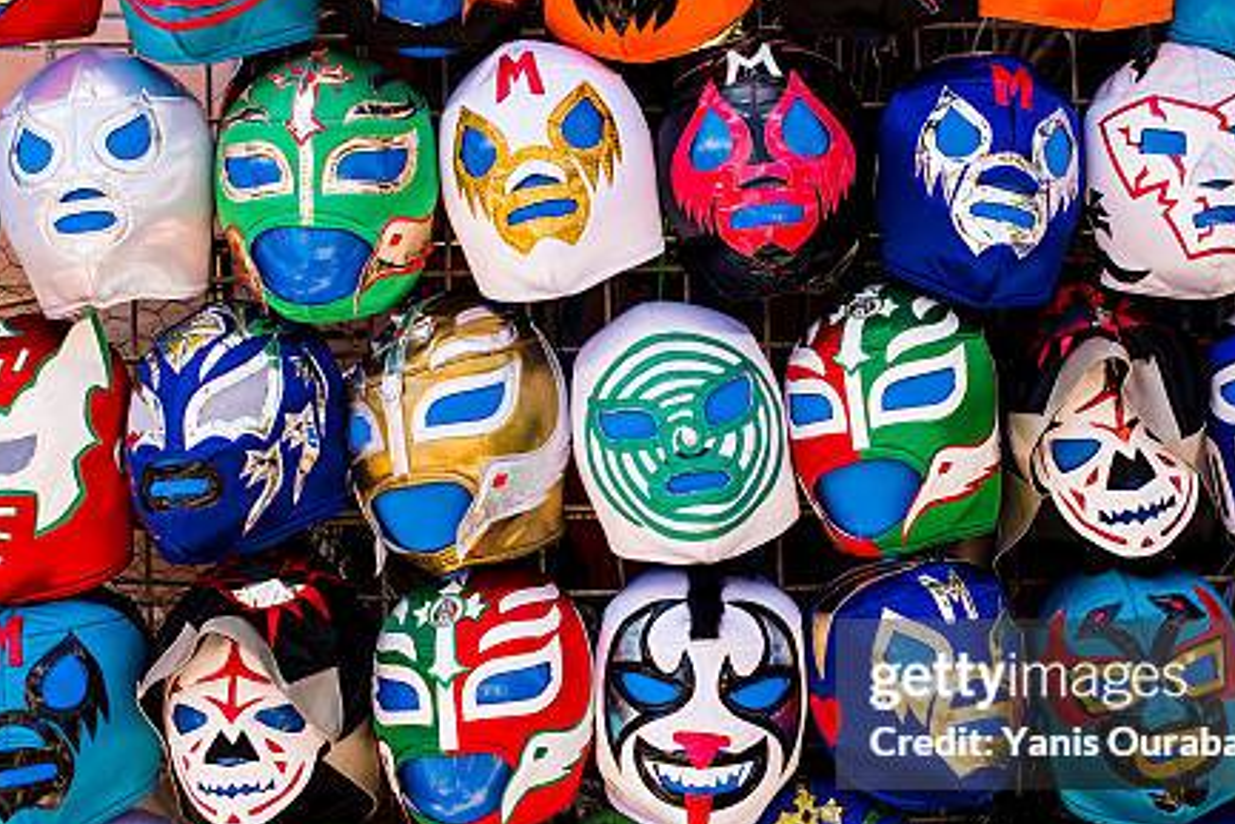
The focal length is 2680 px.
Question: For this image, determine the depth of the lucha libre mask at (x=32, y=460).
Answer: Estimated at 2.45 metres.

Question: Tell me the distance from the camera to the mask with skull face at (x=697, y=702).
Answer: Estimated at 2.48 metres.

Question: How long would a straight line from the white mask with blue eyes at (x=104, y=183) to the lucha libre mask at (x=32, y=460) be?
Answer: 0.26 metres or so.

